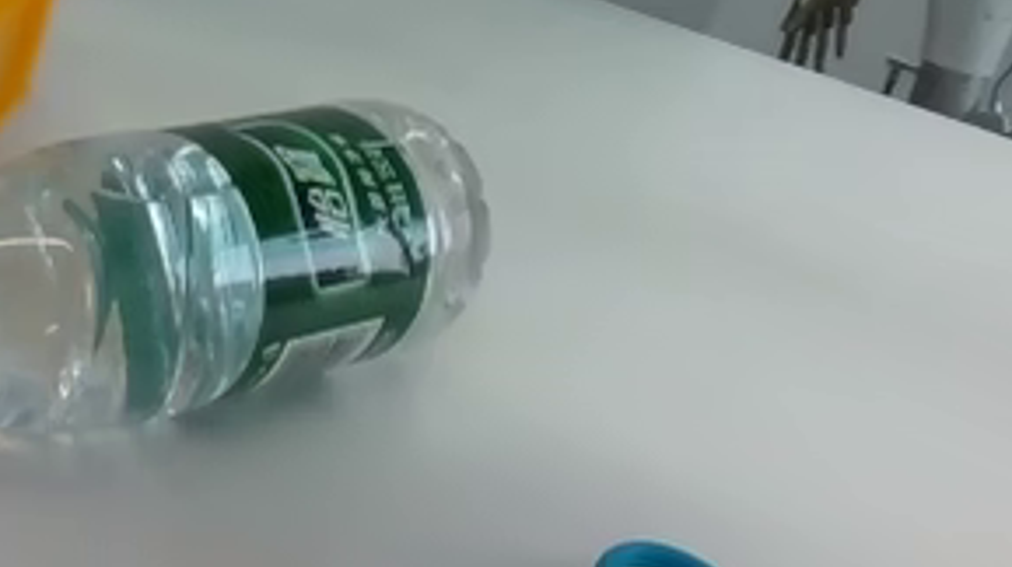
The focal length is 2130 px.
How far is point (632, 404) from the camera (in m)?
0.526
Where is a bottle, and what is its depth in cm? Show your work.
Location: (127, 274)
Edges: (93, 142), (136, 422)
Size in pixels = √((136 - 93)² + (422 - 142)²) = 283 px
Physical size ≈ 5.7 cm
Distance from the camera = focal length · physical size / size in pixels = 2130 · 5.7 / 283 = 42.9 cm
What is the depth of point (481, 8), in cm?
77.2
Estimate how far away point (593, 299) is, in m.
0.573
